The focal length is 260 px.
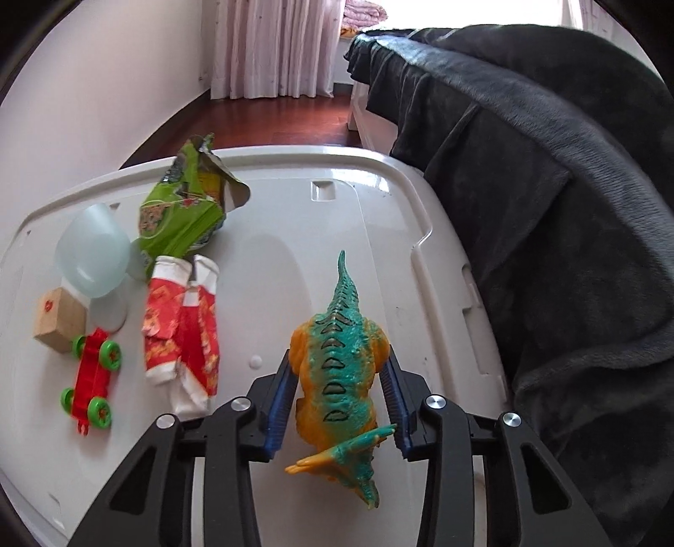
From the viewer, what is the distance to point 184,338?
0.106 m

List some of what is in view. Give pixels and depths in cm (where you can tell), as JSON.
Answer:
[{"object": "lid", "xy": [294, 261], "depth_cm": 17.0}, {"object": "dark blanket", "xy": [547, 210], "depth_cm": 10.8}, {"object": "wooden block", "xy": [58, 319]}, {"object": "toy car", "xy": [90, 378]}, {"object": "green snack bag", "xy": [185, 210], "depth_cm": 12.9}, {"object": "blue cup", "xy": [92, 256]}]

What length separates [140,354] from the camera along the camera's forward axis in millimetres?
123

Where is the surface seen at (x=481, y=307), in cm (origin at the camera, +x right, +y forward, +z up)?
(10.0, 16.4, -1.1)

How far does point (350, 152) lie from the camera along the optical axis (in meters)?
0.241

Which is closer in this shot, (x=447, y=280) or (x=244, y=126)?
(x=447, y=280)

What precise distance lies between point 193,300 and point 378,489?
0.133 m

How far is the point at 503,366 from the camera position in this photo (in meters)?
0.142

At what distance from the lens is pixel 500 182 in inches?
5.84

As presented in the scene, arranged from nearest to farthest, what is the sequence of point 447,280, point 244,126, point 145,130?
point 447,280
point 145,130
point 244,126

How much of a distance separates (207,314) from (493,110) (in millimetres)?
241

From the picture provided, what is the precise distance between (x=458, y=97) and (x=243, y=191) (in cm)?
21.5

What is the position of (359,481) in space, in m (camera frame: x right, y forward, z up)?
(0.007, 0.073, -0.066)

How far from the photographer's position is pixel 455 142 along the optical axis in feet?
0.633

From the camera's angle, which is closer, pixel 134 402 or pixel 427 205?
pixel 134 402

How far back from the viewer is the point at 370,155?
24.2 centimetres

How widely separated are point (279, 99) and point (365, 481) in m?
1.807

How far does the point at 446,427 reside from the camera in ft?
0.209
